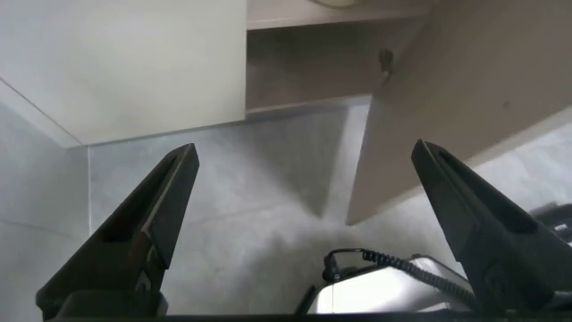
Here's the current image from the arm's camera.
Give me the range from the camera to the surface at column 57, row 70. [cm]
45.0cm.
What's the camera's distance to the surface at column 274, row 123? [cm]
90.2cm.
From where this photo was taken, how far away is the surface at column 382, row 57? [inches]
30.4in.
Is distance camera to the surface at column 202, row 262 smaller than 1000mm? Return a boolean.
True
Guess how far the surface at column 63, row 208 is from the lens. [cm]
66.4cm.
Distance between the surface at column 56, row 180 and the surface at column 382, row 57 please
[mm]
845mm.
